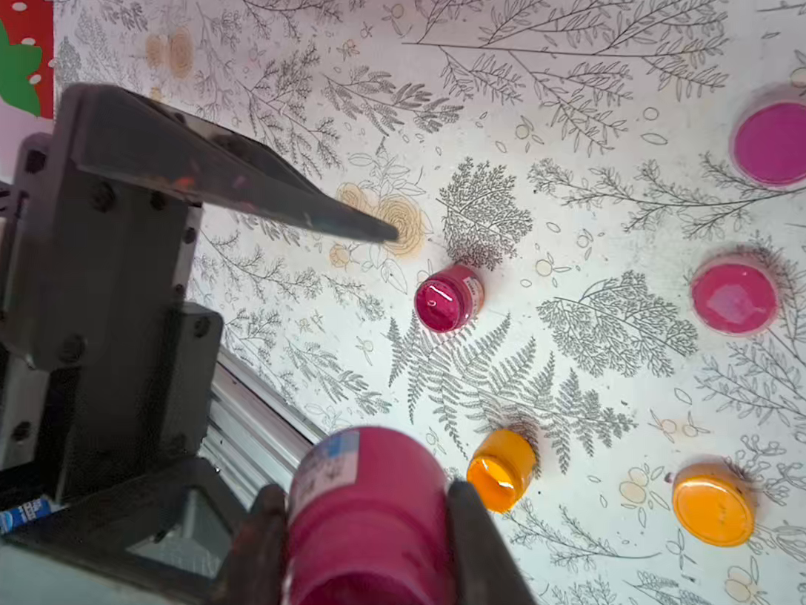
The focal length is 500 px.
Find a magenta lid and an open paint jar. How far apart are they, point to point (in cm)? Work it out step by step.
Magenta lid: at (733, 297), depth ≈ 22.4 cm
Open paint jar: at (366, 511), depth ≈ 8.1 cm
Gap in the image plane ≈ 16.7 cm
Depth gap = 22.4 − 8.1 = 14.3 cm
Distance = √(gap in the image plane² + depth gap²) = √(16.7² + 14.3²) = 22.0 cm
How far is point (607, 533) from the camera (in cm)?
28.5
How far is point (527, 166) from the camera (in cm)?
27.9
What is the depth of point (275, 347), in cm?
43.5
